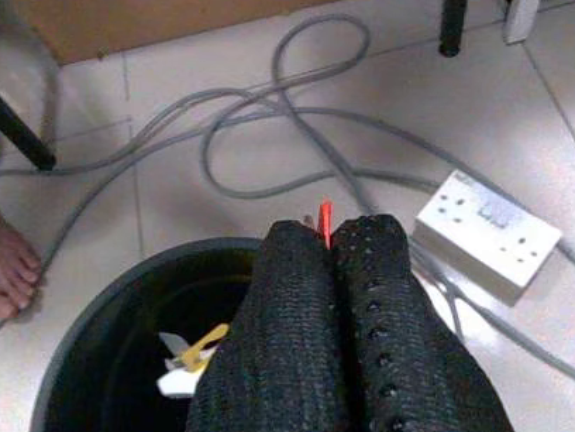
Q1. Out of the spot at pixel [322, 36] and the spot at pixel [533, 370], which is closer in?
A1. the spot at pixel [533, 370]

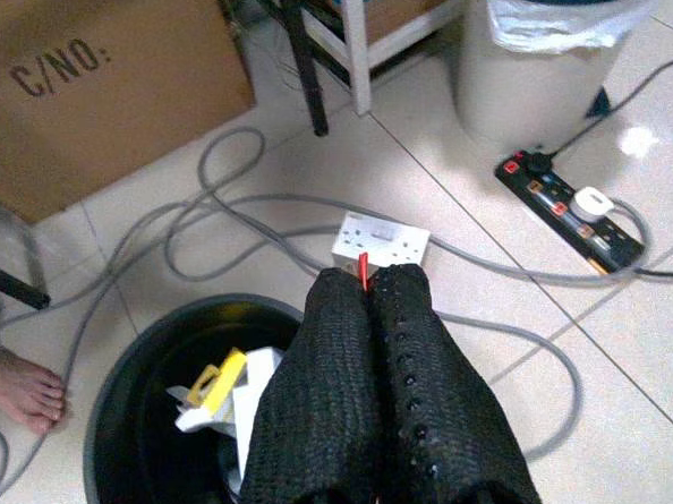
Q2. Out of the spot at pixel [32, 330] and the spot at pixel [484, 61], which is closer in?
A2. the spot at pixel [484, 61]

